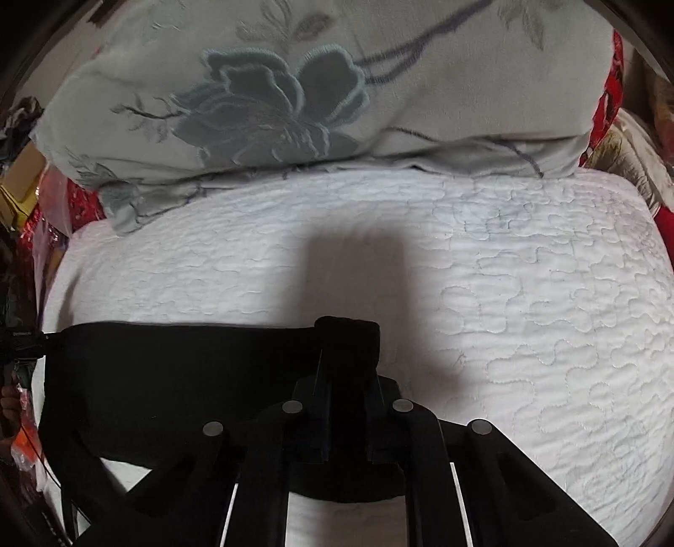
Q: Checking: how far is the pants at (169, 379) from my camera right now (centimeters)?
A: ~14.4 centimeters
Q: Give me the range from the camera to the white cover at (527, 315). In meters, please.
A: ~0.117 meters
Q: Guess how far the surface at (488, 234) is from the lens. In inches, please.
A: ~5.7 inches
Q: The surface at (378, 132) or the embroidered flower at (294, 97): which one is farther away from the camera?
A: the surface at (378, 132)
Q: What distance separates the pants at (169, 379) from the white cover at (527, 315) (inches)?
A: ~9.0 inches
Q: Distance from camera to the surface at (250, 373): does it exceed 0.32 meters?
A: no
